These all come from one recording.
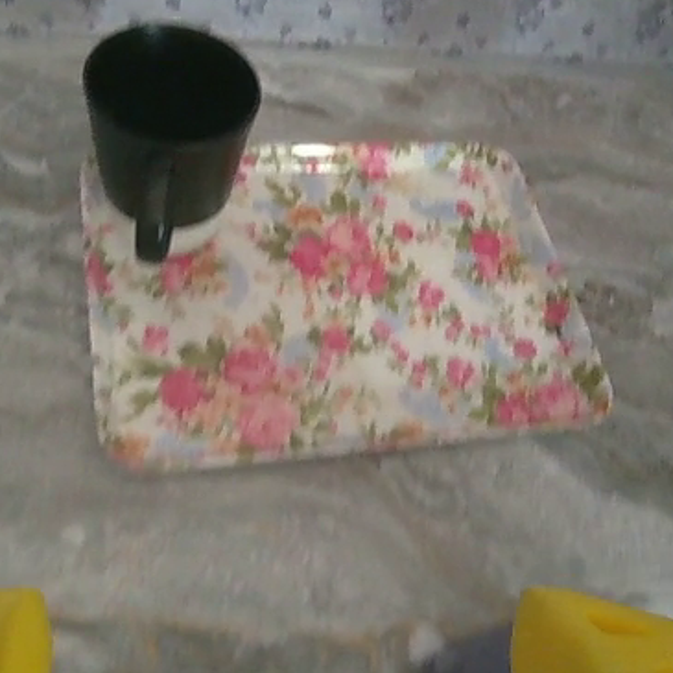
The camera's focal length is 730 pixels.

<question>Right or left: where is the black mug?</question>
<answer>left</answer>
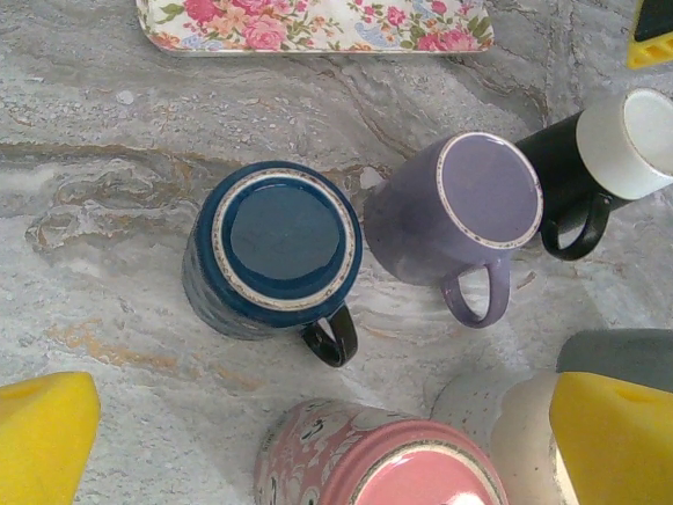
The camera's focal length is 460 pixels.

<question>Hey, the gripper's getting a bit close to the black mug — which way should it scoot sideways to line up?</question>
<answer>right</answer>
